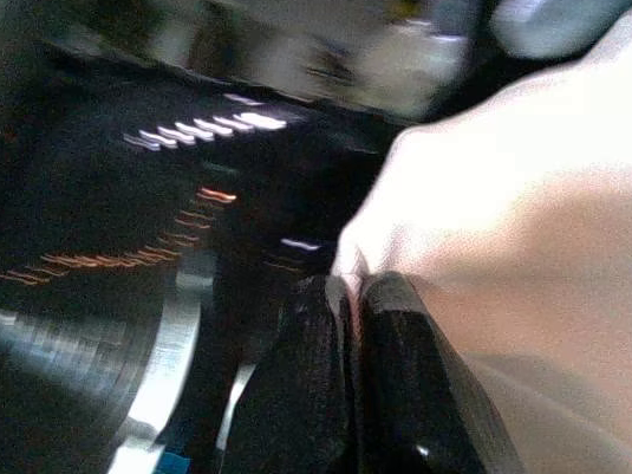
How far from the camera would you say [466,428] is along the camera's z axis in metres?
0.060

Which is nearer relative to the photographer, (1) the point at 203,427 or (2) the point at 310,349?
(2) the point at 310,349

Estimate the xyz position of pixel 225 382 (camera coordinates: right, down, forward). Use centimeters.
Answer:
(-7.1, 11.5, 37.6)

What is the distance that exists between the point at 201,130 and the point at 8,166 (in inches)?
6.32

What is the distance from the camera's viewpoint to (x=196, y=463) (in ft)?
1.196

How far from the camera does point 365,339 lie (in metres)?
0.077

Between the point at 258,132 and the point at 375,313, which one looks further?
the point at 258,132

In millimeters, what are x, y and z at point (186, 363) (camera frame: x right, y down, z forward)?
(-103, 100, 378)

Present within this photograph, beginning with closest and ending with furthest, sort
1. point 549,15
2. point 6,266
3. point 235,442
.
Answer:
point 235,442, point 549,15, point 6,266

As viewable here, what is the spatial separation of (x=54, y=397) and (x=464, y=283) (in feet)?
1.258

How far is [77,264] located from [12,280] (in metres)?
0.053

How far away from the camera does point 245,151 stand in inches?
16.13

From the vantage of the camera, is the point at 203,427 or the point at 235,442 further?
the point at 203,427

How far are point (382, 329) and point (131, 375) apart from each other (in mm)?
356

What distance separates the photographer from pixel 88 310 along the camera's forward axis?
1.278ft

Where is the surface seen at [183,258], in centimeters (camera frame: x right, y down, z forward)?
(-10.8, 1.8, 39.4)

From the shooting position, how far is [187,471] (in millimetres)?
363

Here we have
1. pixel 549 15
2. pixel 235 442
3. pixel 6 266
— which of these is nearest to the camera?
pixel 235 442

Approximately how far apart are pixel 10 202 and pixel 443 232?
403 mm

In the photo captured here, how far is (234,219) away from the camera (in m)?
0.397

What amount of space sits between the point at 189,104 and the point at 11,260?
0.197 m

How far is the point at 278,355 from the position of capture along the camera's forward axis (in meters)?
0.068

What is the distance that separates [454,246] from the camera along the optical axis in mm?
102
